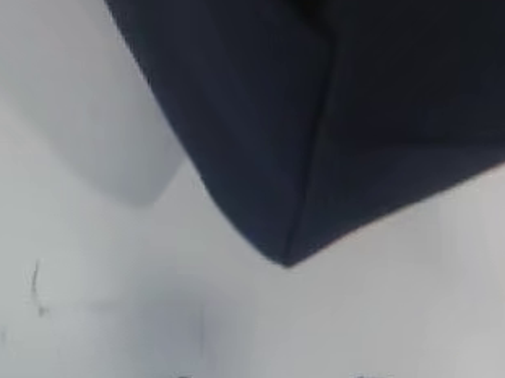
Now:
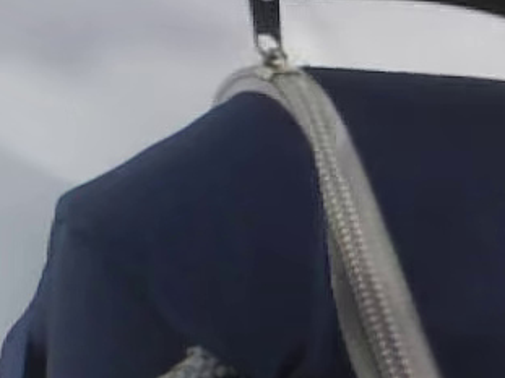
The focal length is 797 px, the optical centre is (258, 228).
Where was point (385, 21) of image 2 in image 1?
out of view
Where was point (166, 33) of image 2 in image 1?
out of view
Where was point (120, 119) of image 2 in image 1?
out of view
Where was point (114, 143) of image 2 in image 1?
out of view
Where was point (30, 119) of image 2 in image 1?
out of view
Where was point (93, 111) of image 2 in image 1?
out of view
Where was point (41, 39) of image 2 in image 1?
out of view
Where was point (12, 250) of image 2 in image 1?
out of view
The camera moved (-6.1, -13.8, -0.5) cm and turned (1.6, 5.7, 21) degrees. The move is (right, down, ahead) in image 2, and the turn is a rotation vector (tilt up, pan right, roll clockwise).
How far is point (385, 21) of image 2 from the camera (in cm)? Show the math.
Same point in image 1: out of view, so can't triangulate
Depth ≈ 40.2 cm
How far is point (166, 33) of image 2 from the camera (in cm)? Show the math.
Same point in image 1: out of view, so can't triangulate
Depth ≈ 37.0 cm
